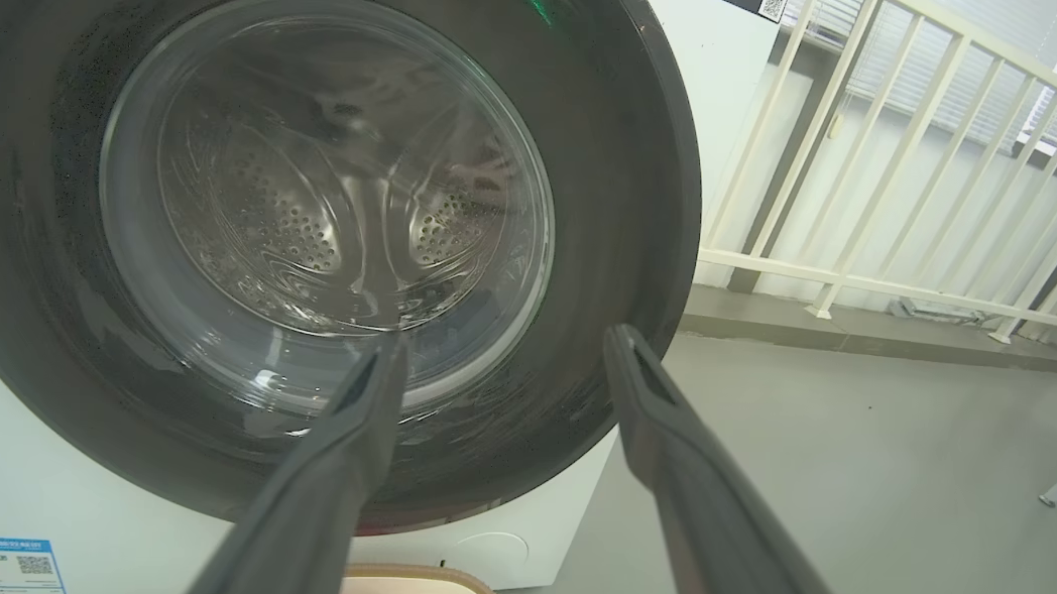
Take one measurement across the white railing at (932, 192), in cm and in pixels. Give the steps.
Actual size ≈ 87.7 cm
Edges: (886, 293), (1003, 42)
Size in pixels = √((1003 − 886)² + (293 − 42)²) = 277 px
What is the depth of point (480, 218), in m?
0.396
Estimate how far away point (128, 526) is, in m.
0.415
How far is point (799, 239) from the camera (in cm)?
169.7
